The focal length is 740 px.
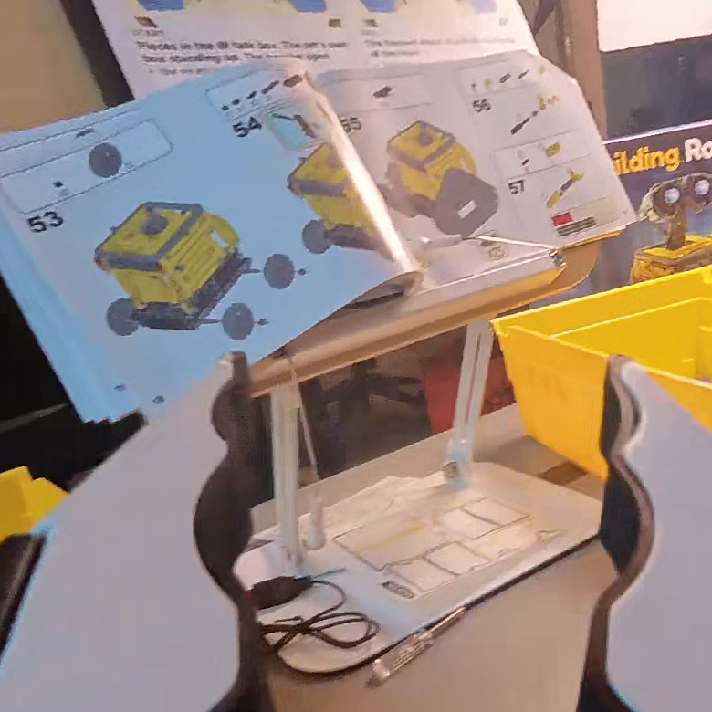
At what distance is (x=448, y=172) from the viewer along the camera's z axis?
1.417ft

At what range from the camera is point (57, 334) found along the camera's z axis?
31.3 centimetres

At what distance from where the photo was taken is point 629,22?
27.90 inches

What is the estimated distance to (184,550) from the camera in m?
0.09

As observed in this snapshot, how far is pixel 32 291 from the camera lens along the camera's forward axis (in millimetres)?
317

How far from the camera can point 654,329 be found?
633mm

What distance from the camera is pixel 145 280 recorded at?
32.7 centimetres

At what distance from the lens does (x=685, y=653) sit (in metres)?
0.07
